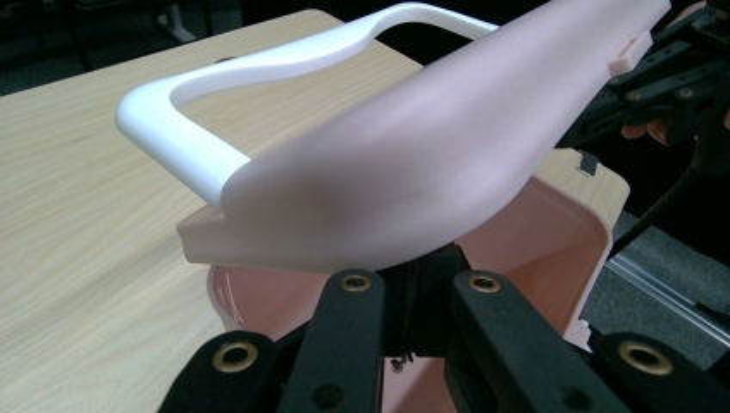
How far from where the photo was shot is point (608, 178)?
497 mm

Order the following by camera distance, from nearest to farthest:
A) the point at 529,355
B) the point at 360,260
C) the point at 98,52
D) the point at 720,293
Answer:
the point at 529,355
the point at 360,260
the point at 720,293
the point at 98,52

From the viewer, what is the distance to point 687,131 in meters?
0.214

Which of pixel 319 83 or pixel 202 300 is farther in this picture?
pixel 319 83

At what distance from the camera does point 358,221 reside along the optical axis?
0.077 meters

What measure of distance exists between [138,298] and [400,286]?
11.24 inches

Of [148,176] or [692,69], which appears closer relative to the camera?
[692,69]

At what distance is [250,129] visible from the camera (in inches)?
17.47

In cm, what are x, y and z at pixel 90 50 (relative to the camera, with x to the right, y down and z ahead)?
(-114.1, -64.9, 154.0)

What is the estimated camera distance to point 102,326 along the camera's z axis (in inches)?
10.82

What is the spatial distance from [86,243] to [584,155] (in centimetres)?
59.0

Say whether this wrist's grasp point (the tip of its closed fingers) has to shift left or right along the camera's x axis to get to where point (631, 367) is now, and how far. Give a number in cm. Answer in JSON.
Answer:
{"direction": "right", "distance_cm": 2.9}

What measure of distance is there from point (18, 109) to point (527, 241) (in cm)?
53.4

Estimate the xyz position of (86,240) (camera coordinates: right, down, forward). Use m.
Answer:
(-0.238, 0.029, 0.318)

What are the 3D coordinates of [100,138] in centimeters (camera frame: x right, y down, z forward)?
(-28.2, -7.3, 39.6)

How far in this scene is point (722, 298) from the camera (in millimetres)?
1246

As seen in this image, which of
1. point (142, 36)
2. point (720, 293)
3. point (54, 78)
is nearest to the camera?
point (720, 293)

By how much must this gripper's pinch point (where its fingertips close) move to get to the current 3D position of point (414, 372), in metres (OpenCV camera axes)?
(0.029, 0.121, 0.176)

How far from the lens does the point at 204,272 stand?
0.316m

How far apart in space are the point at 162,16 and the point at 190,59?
61.46 inches

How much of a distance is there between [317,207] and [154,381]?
0.254 m

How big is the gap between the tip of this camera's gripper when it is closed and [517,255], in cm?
22.7

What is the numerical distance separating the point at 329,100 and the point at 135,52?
1.516m

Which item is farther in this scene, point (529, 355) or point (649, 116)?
point (649, 116)

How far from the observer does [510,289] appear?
0.072 metres

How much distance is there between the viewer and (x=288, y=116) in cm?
47.3

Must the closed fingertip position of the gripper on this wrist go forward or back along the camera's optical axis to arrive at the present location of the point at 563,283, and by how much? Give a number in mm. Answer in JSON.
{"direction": "forward", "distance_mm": 134}
